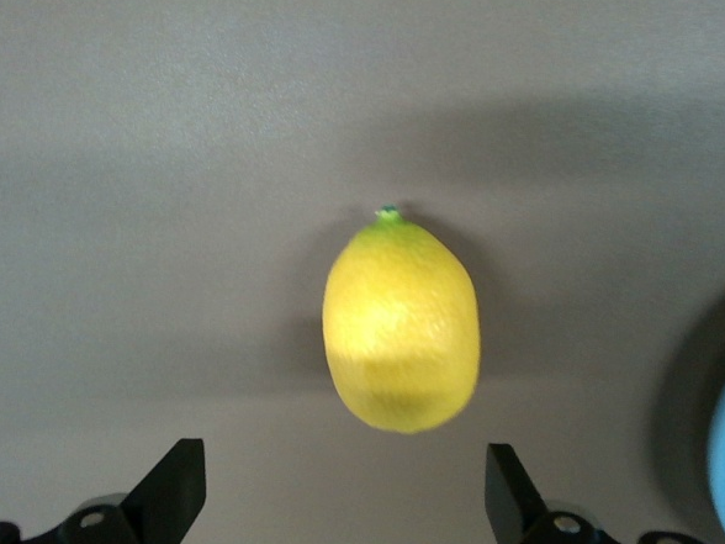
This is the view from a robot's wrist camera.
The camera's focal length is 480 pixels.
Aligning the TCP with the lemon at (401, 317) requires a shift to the right.
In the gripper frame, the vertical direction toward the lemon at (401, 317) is up.
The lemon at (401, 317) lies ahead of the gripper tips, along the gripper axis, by 0.4 in.
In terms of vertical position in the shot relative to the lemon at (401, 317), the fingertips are further down.
